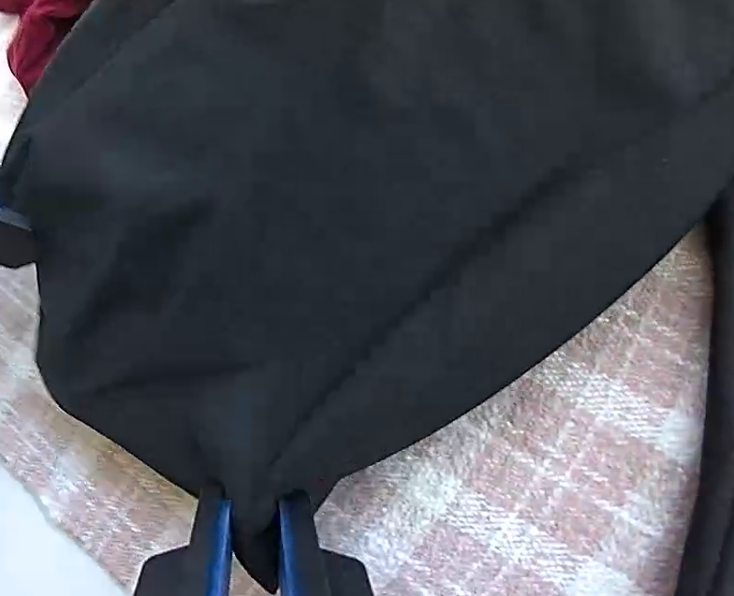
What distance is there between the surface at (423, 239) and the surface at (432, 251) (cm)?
0.3 centimeters.
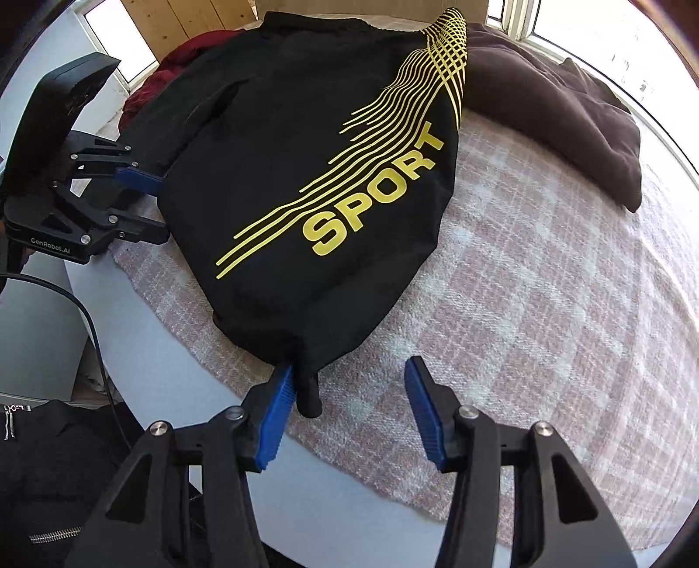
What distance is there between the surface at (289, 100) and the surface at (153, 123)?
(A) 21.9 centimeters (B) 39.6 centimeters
A
